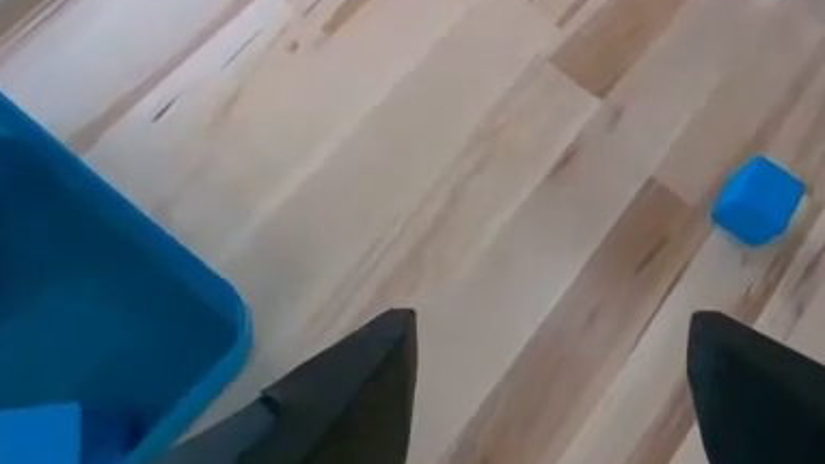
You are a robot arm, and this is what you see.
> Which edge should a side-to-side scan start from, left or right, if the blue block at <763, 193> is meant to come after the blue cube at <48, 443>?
left
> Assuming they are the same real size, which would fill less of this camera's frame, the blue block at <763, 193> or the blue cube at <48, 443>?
the blue block
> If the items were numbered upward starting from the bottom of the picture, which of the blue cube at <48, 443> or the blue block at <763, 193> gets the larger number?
the blue block
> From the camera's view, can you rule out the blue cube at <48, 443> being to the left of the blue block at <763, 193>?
no
